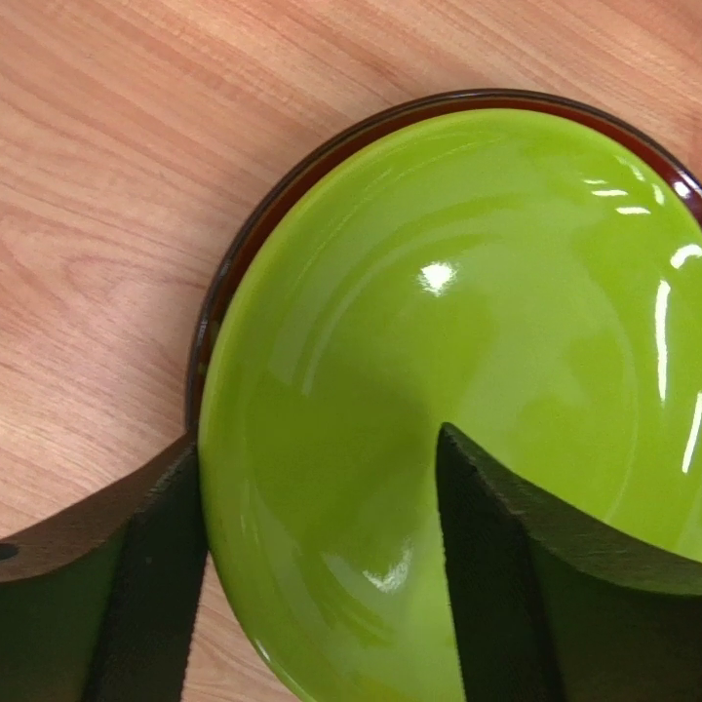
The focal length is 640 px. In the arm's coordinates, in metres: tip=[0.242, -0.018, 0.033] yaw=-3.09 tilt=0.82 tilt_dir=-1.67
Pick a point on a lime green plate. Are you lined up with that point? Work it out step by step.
Lime green plate: pixel (473, 381)
Where the gripper would land if lowered vertically: (326, 437)
Error right in the image ≈ 0.035 m
Error up in the image ≈ 0.013 m
Image right, in the arm's axes = (cos(yaw), sin(yaw)) = (cos(-3.09), sin(-3.09)) = (-0.999, -0.052)
Image up, in the arm's axes = (-sin(yaw), cos(yaw)) = (0.052, -0.999)
Move = error right * image right + error up * image up = 0.035 * (-0.999, -0.052) + 0.013 * (0.052, -0.999) = (-0.034, -0.015) m
New position = tip + move = (0.242, -0.018) + (-0.034, -0.015) = (0.208, -0.033) m
Distance to move = sqrt((-0.034)^2 + (-0.015)^2) = 0.037 m
Lined up (within 0.02 m)? 0.037 >= 0.02, so no
